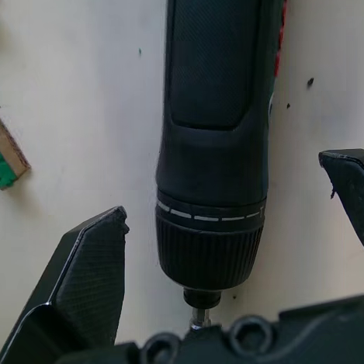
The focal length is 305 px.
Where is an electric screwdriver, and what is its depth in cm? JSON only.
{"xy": [220, 108], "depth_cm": 9.5}
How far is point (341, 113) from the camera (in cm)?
12.2
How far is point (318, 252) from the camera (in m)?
0.141
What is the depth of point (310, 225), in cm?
13.7
